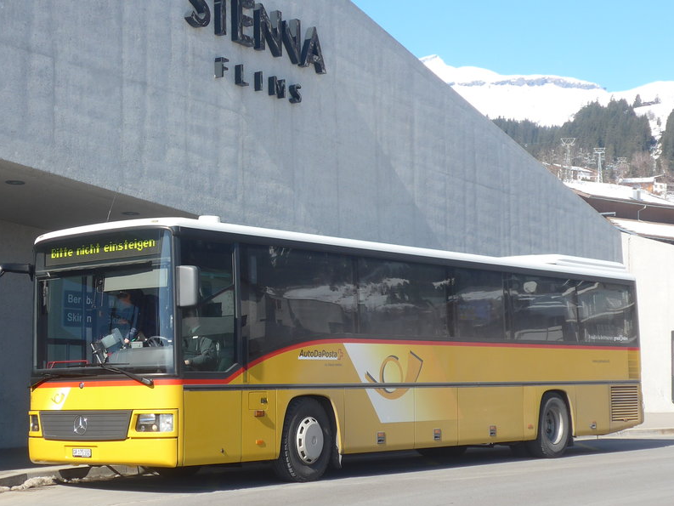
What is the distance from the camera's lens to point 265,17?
65.0 feet

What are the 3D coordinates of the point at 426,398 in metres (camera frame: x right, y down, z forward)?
(1.29, 2.10, 15.14)

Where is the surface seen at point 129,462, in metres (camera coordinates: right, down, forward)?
(-2.34, 2.36, 11.61)

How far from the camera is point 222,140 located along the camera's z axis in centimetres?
1847

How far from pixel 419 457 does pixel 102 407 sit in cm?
773

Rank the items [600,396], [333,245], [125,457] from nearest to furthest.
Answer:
1. [125,457]
2. [333,245]
3. [600,396]

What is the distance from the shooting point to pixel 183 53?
17.6 meters

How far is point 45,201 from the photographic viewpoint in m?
16.5

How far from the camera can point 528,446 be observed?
59.0 ft

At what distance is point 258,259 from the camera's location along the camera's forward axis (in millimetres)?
12802

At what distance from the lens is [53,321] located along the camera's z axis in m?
12.5

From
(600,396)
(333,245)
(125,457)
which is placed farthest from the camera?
(600,396)

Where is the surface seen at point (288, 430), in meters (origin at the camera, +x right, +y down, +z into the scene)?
(-0.61, 2.23, 13.04)

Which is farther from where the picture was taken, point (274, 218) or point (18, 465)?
point (274, 218)

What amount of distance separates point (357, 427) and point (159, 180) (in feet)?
17.8

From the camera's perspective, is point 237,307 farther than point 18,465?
No

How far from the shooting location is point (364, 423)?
14102mm

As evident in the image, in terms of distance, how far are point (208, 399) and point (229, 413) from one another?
0.38 metres

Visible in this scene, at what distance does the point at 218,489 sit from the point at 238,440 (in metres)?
0.82

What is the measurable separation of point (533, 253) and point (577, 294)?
13.0 m

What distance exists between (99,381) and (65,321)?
0.94 metres

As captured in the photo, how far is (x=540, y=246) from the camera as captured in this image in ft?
105
